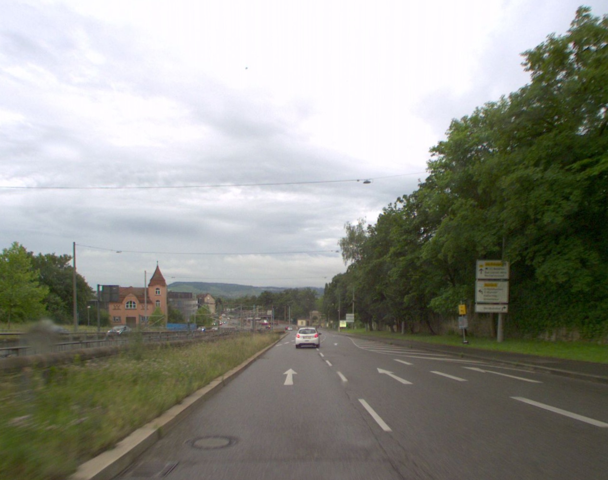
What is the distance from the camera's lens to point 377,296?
58.1 m

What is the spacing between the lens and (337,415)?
739cm

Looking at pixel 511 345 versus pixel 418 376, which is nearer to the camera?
pixel 418 376

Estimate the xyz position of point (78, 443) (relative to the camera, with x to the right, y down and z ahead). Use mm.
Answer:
(-2429, 2143, 4620)

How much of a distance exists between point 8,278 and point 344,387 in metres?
51.9

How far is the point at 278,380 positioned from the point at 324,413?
4.68m

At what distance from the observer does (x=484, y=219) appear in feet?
94.7

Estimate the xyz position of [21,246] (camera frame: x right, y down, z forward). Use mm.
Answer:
(-31351, 866, 51327)

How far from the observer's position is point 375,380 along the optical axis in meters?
12.1

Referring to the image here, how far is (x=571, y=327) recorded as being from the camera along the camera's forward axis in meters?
25.7

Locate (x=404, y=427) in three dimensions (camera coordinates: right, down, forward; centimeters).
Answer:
(147, 268, 639)

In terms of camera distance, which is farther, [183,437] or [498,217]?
[498,217]

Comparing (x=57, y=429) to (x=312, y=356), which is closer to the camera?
(x=57, y=429)

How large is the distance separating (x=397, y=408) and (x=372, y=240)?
54677 mm

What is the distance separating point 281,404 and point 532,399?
4.95 m

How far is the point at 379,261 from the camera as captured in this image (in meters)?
57.8

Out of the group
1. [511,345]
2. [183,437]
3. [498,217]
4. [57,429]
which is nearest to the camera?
[57,429]

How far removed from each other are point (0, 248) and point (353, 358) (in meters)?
45.4

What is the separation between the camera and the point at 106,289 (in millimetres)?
66280

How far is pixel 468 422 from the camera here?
6635mm

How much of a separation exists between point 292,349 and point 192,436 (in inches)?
936

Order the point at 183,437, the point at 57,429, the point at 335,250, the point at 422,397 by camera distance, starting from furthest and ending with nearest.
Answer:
the point at 335,250 > the point at 422,397 > the point at 183,437 > the point at 57,429

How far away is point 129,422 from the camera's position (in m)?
5.84
